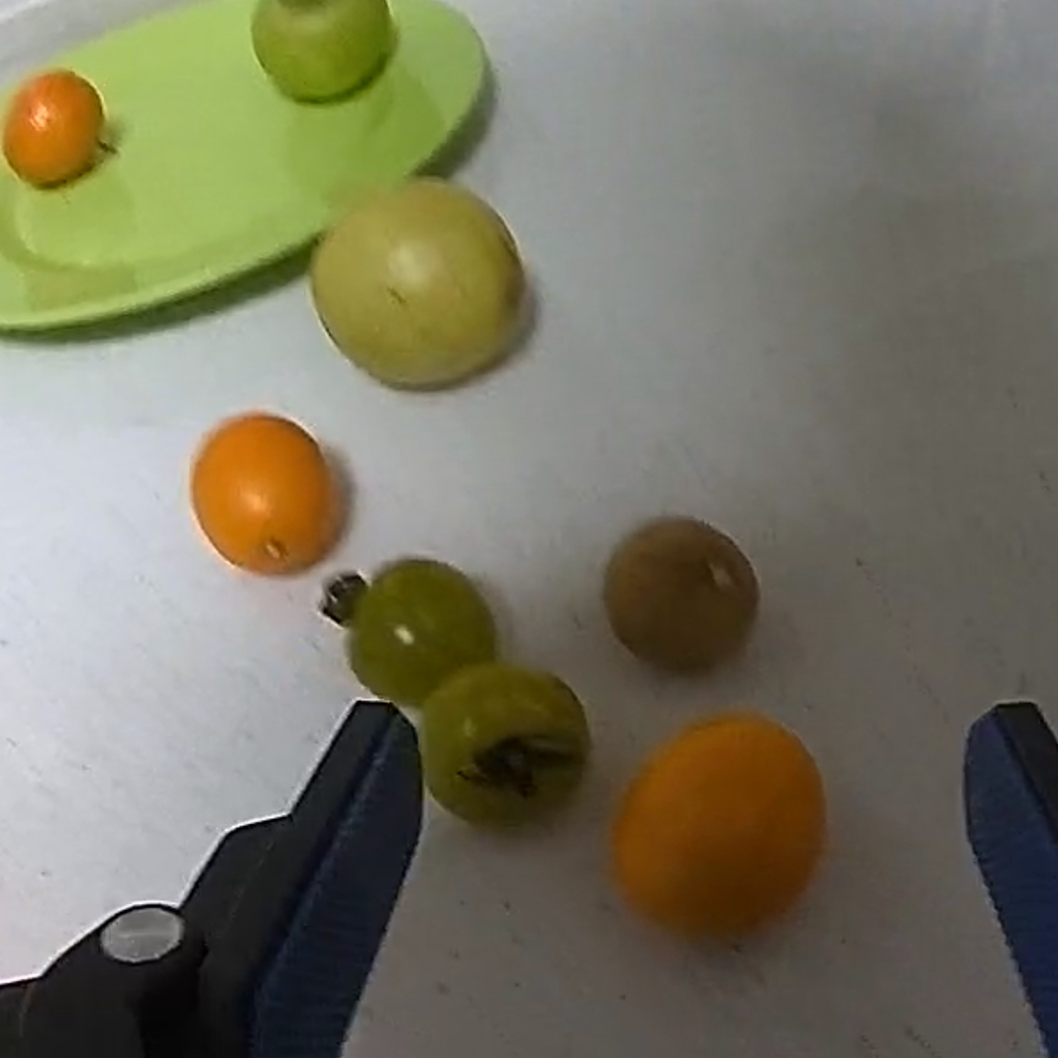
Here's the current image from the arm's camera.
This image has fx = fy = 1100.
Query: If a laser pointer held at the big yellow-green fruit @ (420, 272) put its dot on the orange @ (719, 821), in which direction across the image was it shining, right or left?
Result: Right
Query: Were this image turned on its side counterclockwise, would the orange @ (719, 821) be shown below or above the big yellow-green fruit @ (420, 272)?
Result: Above
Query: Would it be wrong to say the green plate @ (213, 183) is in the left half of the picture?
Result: No
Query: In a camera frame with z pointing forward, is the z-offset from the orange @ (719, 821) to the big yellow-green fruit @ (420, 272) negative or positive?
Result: Positive
